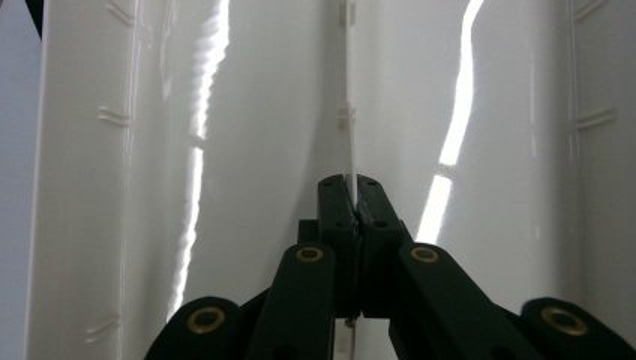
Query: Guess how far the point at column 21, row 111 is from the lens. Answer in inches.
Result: 11.4 inches.
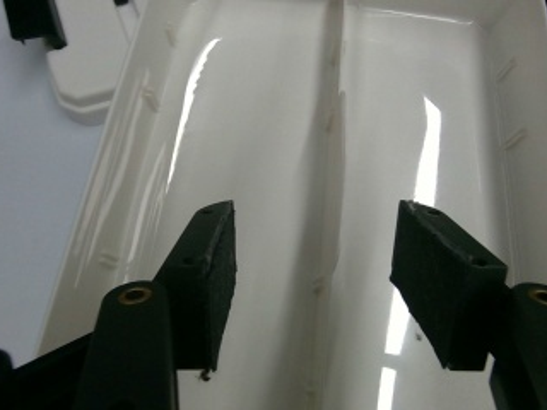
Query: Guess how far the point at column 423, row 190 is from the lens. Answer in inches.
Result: 7.6 inches.
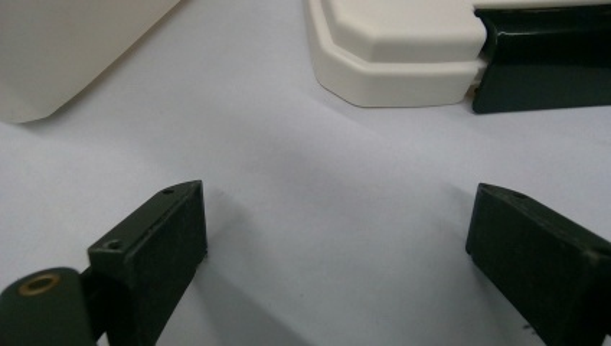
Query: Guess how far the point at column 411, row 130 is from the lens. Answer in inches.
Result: 4.7 inches.
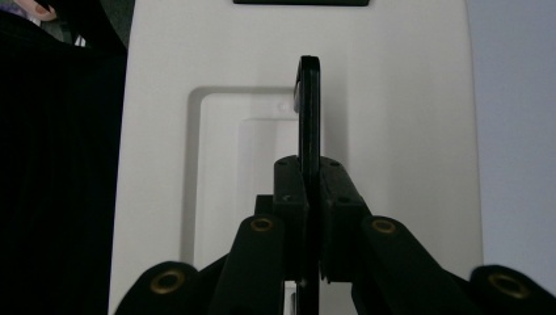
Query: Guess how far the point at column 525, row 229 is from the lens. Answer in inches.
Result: 11.0 inches.
